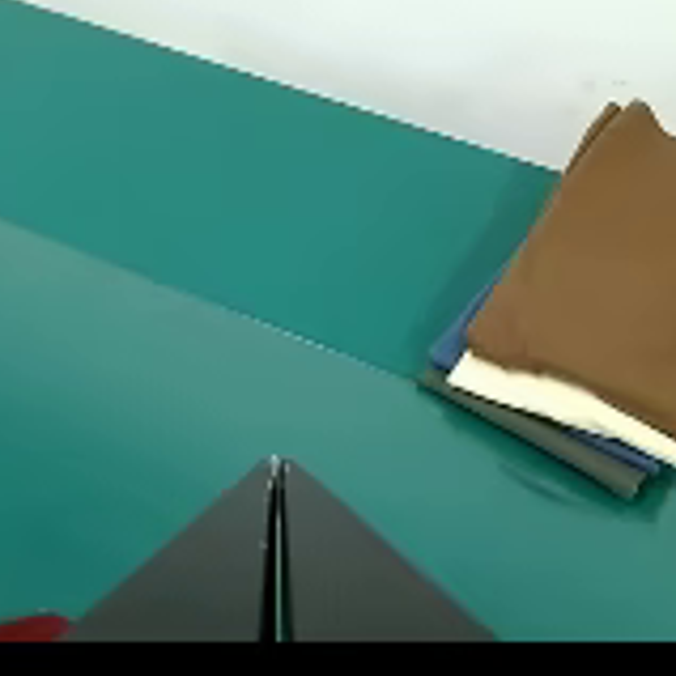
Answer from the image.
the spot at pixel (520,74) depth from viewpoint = 1085 mm.
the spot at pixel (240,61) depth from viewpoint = 1174 mm.
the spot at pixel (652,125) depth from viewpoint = 1035 mm.
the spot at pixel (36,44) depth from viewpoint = 1168 mm.
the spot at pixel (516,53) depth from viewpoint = 1068 mm.
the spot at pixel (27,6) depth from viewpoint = 1229 mm.
